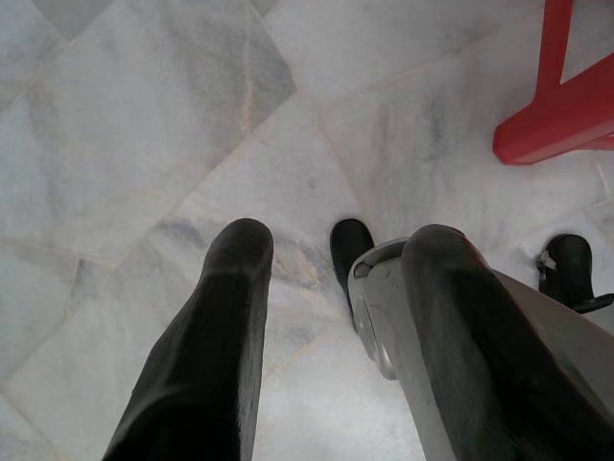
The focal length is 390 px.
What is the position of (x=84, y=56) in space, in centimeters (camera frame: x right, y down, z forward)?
(-38.3, -29.9, 65.7)

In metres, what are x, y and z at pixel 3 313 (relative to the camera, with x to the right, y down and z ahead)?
(-0.544, 0.144, 0.687)

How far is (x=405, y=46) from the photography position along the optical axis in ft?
2.040

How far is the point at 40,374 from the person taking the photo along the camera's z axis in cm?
69.0

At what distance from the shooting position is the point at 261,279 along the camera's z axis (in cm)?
8.5

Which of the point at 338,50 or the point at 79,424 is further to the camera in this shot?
the point at 79,424

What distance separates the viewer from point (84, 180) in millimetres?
667

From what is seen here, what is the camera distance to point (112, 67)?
2.147 feet

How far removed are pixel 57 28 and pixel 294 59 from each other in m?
0.410

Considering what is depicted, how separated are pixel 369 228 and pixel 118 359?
1.612 ft

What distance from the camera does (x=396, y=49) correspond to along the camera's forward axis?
0.623 m

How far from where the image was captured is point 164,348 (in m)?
0.063

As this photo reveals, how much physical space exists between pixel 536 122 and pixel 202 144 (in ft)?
1.632

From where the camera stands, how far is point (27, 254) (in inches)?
26.77

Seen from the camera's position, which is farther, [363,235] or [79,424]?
[79,424]

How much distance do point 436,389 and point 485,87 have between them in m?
0.646

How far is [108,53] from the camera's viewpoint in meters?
0.654

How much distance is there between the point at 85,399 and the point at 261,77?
0.636 m

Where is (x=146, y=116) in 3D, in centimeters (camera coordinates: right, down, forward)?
(-27.6, -19.4, 65.4)

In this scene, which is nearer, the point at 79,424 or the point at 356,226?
the point at 356,226

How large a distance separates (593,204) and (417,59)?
0.362 meters
